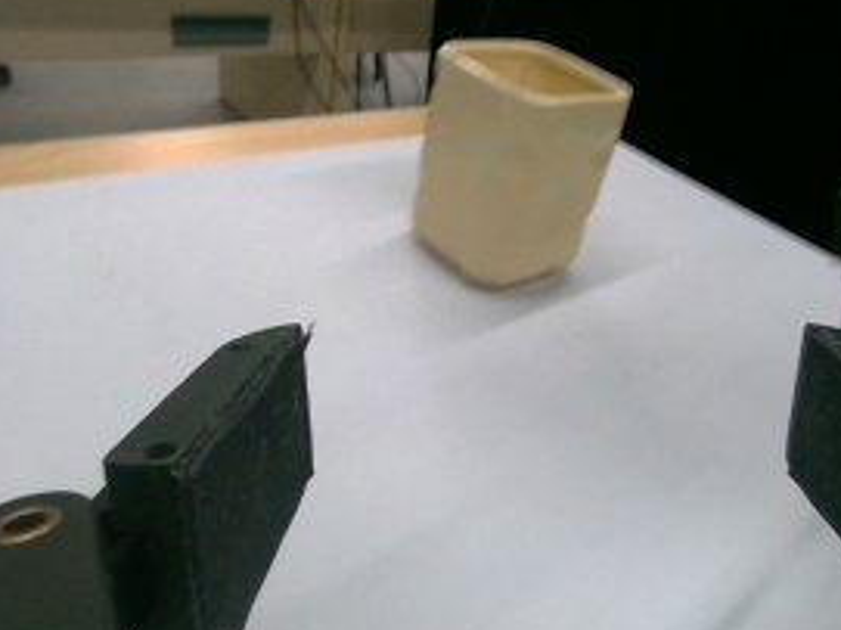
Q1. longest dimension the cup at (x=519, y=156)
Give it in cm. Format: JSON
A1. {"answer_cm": 14.2}

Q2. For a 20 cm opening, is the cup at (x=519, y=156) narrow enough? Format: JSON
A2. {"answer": true}

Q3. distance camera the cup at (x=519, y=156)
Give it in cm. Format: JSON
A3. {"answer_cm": 31.8}

